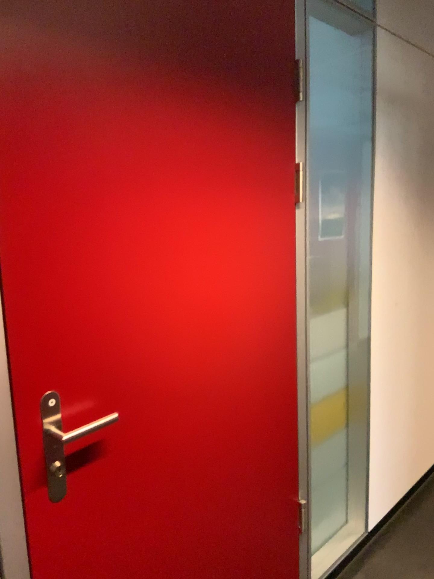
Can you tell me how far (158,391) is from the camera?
119 centimetres

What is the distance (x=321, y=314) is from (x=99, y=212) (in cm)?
115

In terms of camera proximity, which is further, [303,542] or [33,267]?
[303,542]

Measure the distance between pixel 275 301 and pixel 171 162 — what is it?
0.56 meters

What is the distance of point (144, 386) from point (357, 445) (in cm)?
127

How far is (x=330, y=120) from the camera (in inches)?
75.4

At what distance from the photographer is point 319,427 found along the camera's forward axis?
196 cm

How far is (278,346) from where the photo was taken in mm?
1530

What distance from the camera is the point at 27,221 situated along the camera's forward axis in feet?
2.99

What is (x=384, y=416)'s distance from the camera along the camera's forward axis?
7.36 feet

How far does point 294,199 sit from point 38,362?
36.5 inches

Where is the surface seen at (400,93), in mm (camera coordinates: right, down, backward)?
(782, -809, -2064)

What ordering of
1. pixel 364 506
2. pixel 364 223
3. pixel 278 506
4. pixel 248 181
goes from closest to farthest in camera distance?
pixel 248 181 → pixel 278 506 → pixel 364 223 → pixel 364 506

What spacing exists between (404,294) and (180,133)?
54.0 inches

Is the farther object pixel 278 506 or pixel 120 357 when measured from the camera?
pixel 278 506

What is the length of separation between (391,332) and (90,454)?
1.53 metres

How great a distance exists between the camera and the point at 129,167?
1.07 metres

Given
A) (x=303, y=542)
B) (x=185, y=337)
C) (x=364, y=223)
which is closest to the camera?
(x=185, y=337)

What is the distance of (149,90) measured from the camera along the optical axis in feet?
3.57

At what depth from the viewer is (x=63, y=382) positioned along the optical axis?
1.00 metres

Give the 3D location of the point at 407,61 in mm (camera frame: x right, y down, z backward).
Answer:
(814, -947, -2072)

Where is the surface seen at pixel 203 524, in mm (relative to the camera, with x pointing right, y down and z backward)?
(-35, 667, -1342)

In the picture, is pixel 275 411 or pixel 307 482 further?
pixel 307 482
